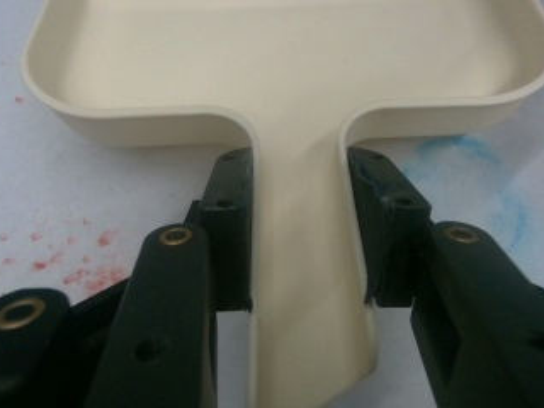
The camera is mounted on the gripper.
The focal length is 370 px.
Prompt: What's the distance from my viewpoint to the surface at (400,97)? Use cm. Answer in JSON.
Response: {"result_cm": 13.2}

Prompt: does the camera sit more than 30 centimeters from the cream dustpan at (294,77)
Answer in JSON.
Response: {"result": false}

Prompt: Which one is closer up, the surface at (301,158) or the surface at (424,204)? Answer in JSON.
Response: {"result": "surface at (424,204)"}

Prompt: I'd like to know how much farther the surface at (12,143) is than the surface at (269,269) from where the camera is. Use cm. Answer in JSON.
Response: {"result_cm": 4.8}

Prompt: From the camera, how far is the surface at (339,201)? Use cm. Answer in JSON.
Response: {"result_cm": 10.2}

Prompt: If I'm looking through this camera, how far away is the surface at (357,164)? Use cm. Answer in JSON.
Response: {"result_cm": 9.4}

